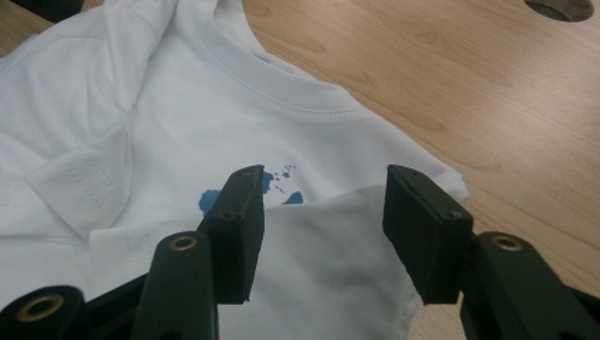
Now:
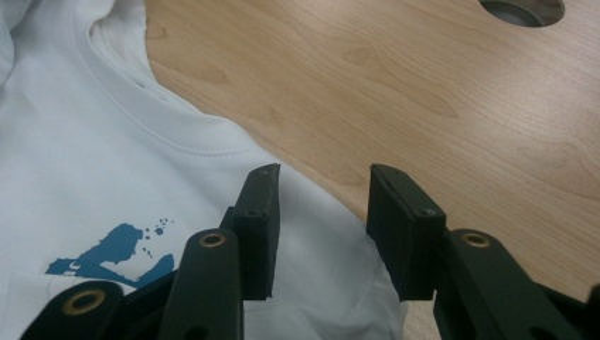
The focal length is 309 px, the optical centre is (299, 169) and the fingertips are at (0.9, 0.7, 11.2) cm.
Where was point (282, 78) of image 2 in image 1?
[370, 51]
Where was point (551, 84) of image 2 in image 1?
[586, 65]
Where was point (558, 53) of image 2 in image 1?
[589, 42]
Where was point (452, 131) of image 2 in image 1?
[508, 96]
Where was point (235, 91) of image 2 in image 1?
[334, 59]
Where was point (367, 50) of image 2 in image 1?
[434, 33]
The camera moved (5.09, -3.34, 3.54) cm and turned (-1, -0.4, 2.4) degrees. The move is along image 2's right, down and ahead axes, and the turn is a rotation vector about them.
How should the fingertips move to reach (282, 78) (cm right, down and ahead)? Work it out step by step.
Same point in image 1: (370, 51)
Lens distortion: small
With the camera's turn undone = (370, 51) rotated by (1, 0.4, -2.4) degrees = (368, 42)
Disparity in x = 368 - 282 = 86 px
Pixels from centre = 368 - 299 = 69 px
Depth = (focal length * move right - pixels from centre * move ahead) / disparity = (309 * 5.09 - 69 * 3.54) / 86 = (1572.81 - 244.26) / 86 = 1328.55 / 86 = 15.4 cm
Right of the camera = (x - centre x) * depth / focal length = (282 - 299) * 15.4 / 309 = -0.8 cm
Down from the camera = (y - centre y) * depth / focal length = (78 - 169) * 15.4 / 309 = -4.5 cm
Offset = (right, down, depth) - fingertips = (-0.8, -4.5, 15.4) - (0.9, 0.7, 11.2) = (-1.7, -5.2, 4.2) cm
Between the fingers? no
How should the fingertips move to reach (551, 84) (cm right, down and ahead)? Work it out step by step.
Same point in image 1: (586, 65)
Lens distortion: small
With the camera's turn undone = (586, 65) rotated by (1, 0.4, -2.4) degrees = (587, 46)
Disparity in y = 46 - 84 = -38 px
Pixels from centre = 46 - 169 = -123 px
Depth = (focal length * move down - pixels from centre * move ahead) / disparity = (309 * (-3.34) - (-123) * 3.54) / (-38) = (-1032.06 - (-435.42)) / (-38) = -596.64 / (-38) = 15.7 cm
Right of the camera ~ 13.0 cm
Down from the camera ~ -4.4 cm
Offset = (right, down, depth) - fingertips = (13.0, -4.4, 15.7) - (0.9, 0.7, 11.2) = (12.1, -5.1, 4.5) cm
Between the fingers? no
